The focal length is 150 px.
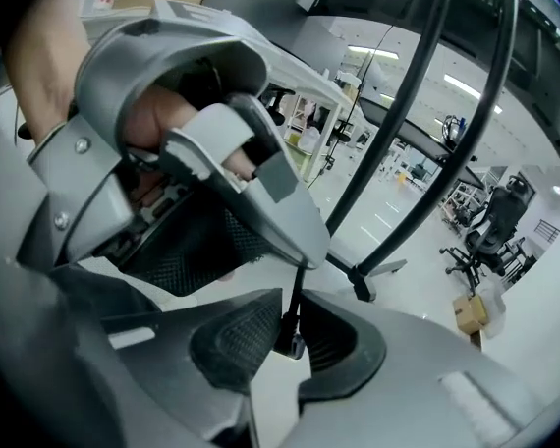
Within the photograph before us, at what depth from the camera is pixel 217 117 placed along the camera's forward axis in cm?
6.2

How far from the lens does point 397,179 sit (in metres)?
3.193

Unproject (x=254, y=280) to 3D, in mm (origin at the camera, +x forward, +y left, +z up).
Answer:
(504, 89, -198)

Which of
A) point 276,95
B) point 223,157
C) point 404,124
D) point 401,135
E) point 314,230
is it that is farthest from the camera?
point 276,95

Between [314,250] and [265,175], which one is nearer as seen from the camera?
[265,175]

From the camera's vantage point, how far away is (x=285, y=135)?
130.9 centimetres

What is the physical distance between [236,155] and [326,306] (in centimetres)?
8.9

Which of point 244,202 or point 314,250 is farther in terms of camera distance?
point 314,250

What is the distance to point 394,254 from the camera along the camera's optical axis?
877 mm

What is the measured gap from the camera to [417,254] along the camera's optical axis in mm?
979

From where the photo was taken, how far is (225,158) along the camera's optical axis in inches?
2.72

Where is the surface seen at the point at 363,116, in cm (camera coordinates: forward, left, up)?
(104.8, -75.0, 99.2)

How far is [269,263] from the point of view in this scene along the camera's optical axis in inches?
22.47

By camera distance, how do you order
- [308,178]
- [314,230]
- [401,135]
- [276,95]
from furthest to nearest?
[308,178]
[276,95]
[401,135]
[314,230]

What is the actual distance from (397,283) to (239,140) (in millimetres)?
1001

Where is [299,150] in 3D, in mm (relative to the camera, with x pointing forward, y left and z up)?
(1135, -153, 606)

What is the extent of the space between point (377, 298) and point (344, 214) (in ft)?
1.568

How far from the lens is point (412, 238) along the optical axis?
1.178 metres

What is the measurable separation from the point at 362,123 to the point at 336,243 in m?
1.275

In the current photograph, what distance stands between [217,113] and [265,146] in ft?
0.104

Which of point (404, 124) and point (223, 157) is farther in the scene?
point (404, 124)

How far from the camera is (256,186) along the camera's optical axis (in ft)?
0.229

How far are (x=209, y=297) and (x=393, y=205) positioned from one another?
2.244 m
